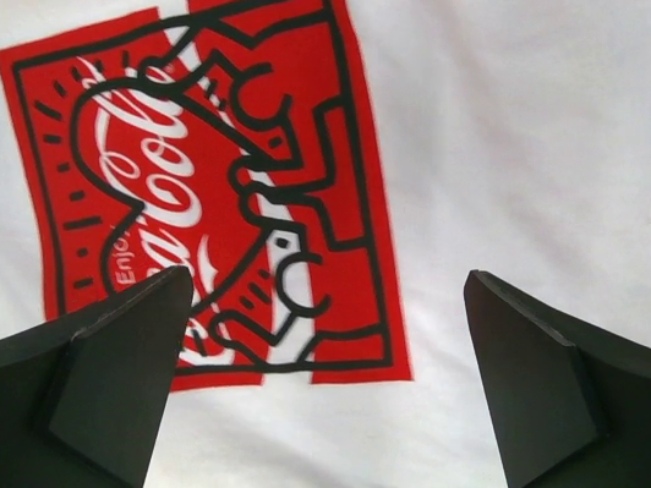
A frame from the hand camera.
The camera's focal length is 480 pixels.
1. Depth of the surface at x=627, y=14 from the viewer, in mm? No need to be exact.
232 mm
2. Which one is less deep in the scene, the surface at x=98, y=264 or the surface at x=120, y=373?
The surface at x=120, y=373
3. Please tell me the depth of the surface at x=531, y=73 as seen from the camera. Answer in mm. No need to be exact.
249 mm
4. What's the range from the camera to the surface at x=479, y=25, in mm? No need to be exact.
250 mm
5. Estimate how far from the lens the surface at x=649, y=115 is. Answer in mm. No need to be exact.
240 mm
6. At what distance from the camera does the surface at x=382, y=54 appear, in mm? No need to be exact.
266 mm
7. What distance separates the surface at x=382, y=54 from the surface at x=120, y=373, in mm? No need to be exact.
224 mm
